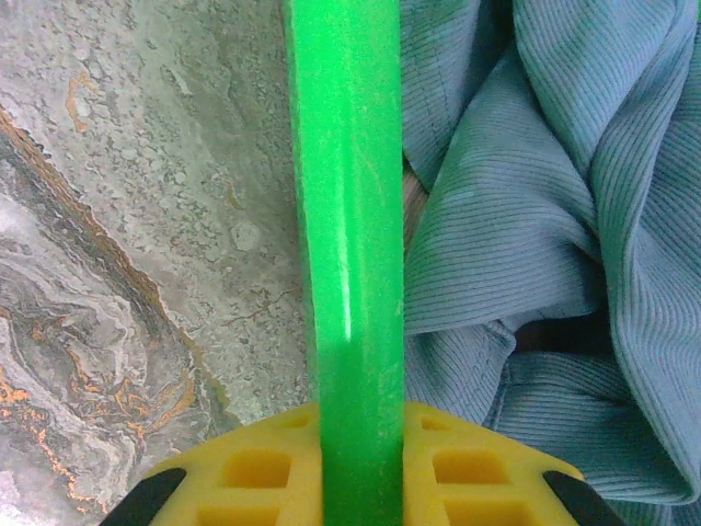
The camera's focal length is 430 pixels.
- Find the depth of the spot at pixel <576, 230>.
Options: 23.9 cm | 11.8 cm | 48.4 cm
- 11.8 cm
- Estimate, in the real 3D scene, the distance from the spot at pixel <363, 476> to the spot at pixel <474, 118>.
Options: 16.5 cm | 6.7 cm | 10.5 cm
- 10.5 cm
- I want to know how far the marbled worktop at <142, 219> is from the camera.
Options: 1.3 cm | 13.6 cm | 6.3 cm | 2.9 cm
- 13.6 cm
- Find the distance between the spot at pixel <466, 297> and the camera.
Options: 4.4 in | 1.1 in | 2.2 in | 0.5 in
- 4.4 in
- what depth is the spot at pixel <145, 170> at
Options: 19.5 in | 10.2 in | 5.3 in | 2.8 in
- 5.3 in
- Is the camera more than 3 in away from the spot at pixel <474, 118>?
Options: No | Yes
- Yes
